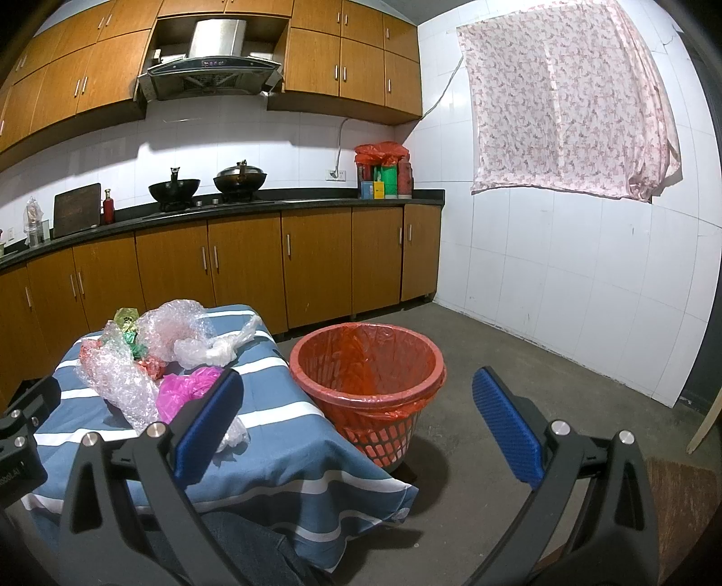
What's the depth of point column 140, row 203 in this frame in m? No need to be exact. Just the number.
1.29
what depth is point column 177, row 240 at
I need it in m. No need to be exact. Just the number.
1.07
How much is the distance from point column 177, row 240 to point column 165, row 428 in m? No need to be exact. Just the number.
1.32
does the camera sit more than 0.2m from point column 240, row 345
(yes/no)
yes
